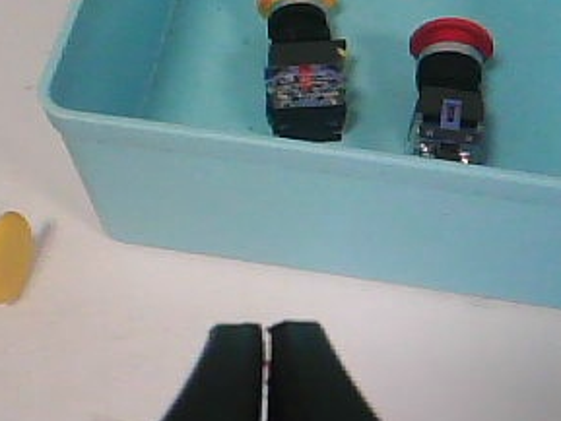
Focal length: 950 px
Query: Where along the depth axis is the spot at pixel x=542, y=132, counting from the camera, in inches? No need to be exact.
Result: approximately 18 in
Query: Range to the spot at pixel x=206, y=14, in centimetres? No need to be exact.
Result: approximately 49 cm
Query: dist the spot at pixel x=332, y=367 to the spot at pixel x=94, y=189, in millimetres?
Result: approximately 290 mm
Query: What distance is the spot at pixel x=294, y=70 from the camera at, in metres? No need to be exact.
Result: approximately 0.43 m
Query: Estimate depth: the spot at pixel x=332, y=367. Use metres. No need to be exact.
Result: approximately 0.10 m
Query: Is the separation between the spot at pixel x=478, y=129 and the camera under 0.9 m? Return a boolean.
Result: true
